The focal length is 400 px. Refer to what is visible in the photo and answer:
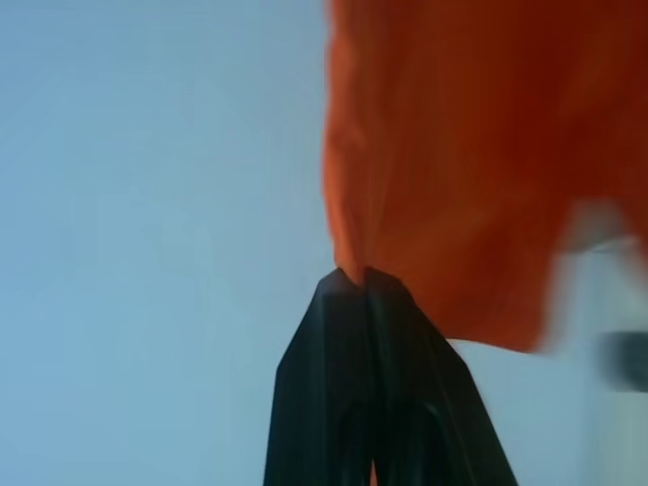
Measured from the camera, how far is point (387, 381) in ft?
0.213

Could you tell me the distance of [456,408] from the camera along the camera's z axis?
6.2cm

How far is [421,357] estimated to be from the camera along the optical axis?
0.222ft

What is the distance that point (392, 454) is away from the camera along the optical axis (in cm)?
6.6

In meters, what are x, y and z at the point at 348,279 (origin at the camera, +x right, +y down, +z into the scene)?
(0.005, 0.008, 0.086)

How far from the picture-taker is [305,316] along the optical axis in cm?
7.7

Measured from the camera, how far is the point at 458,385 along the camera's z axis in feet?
0.214

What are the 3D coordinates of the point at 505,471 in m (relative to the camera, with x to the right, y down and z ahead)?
(0.027, 0.034, 0.059)

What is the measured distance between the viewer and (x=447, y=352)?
71mm

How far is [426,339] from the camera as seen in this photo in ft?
0.234

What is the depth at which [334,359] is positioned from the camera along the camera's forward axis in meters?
0.067
